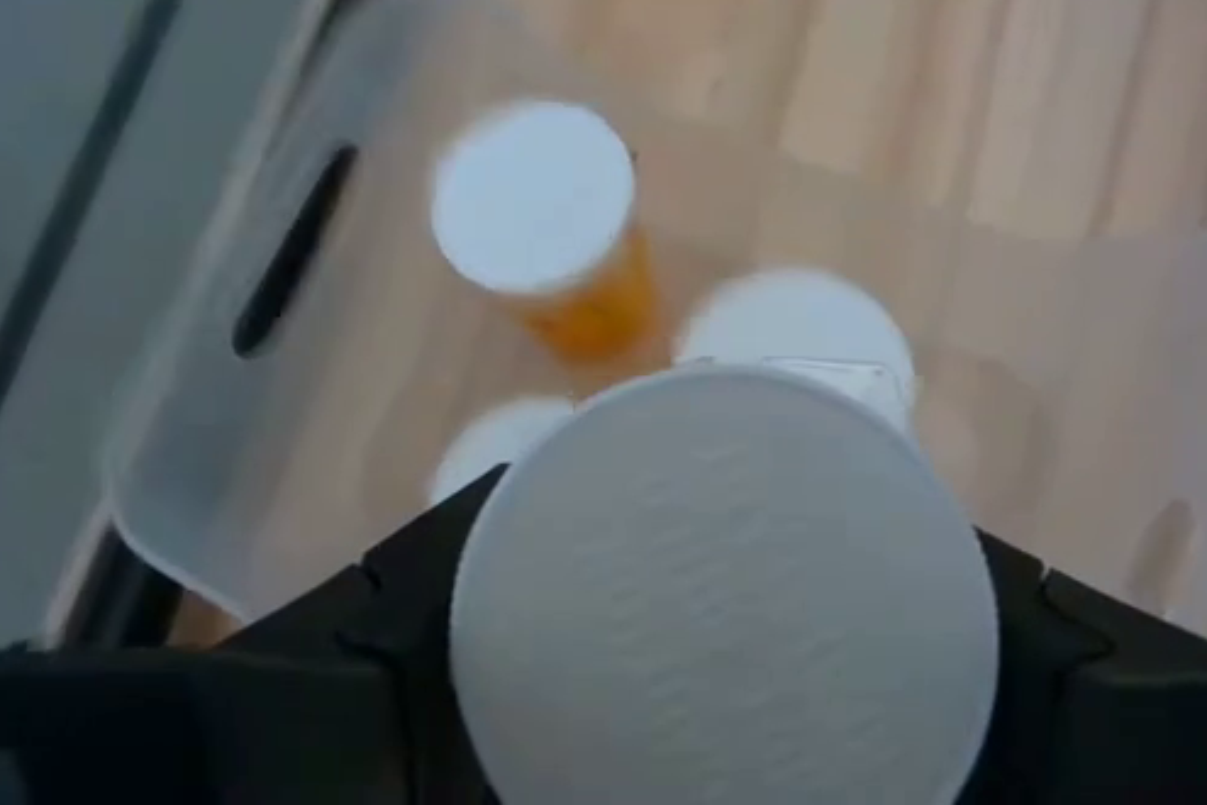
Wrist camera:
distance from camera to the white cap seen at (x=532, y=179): 17.5 centimetres
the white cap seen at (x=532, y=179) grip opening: 4.6 centimetres
